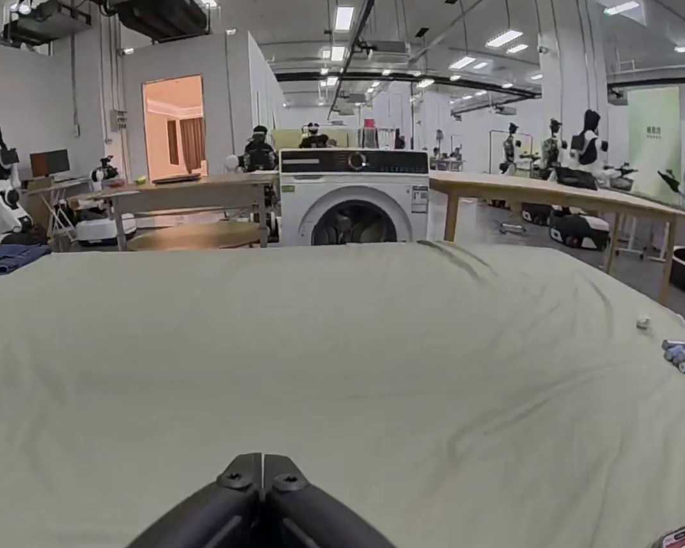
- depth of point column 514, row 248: 41.1 inches
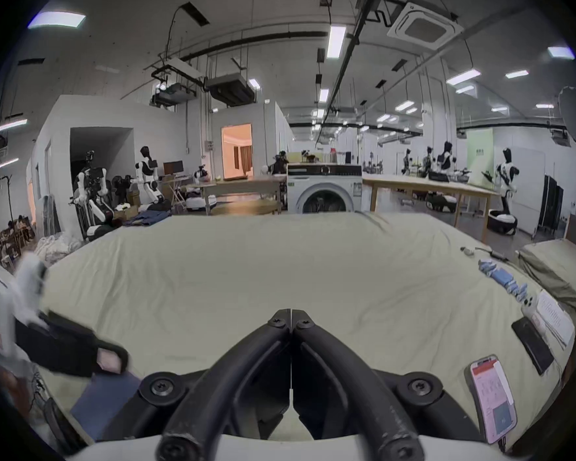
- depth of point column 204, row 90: 170.0 inches
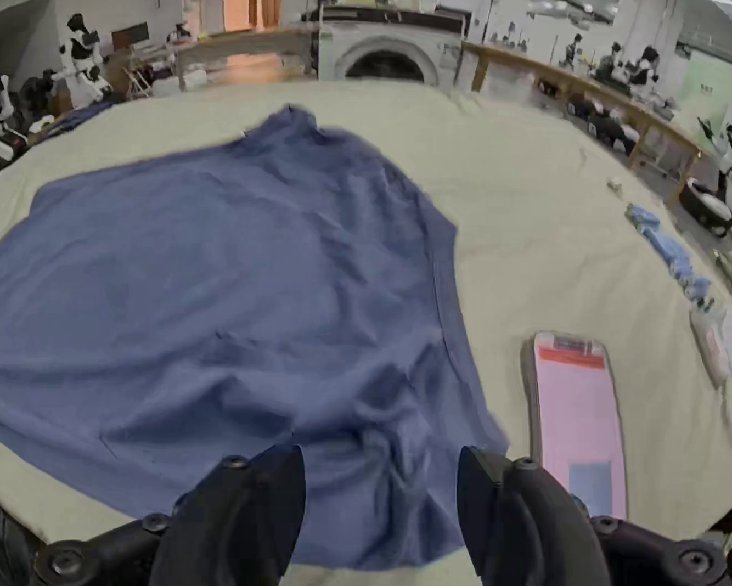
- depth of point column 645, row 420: 6.7 inches
